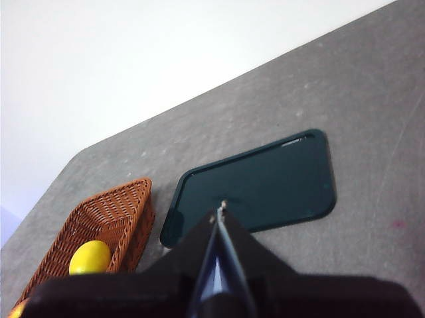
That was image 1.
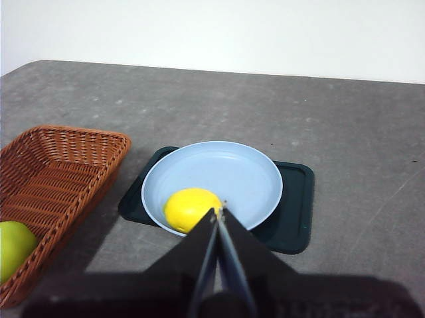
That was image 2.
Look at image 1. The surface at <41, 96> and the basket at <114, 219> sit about 601 mm from each other.
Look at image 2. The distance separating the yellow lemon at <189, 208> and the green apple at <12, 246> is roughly 188 mm.
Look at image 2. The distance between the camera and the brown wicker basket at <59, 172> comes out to 489 mm.
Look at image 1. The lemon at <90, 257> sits 442 mm from the camera.
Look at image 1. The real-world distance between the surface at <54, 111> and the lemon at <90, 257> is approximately 699 mm.
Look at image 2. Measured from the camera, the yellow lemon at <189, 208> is 356 mm away.
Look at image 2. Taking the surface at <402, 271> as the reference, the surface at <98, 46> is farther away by 511 mm.
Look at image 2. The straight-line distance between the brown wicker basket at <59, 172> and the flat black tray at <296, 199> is 375 mm.
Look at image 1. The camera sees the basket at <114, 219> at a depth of 569 mm.
